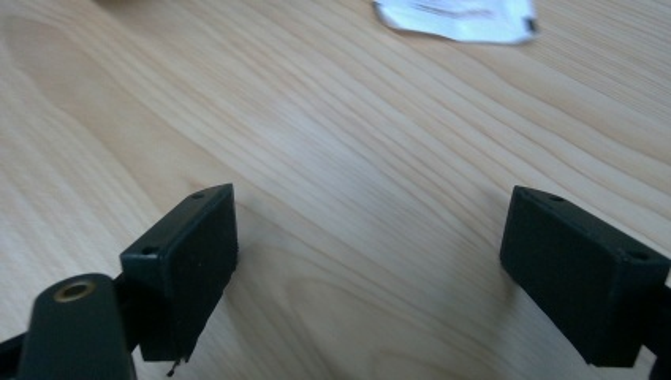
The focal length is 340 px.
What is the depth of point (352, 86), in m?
0.134
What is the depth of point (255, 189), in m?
0.113
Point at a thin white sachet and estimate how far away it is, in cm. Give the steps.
Location: (494, 21)
Edge pixels: (383, 22), (535, 22)
Apparent size = 535 - 383 = 152 px
Real size ~ 6.7 cm
Depth = focal length * real size / apparent size = 340 * 6.7 / 152 = 15.0 cm
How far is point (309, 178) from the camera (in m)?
0.115
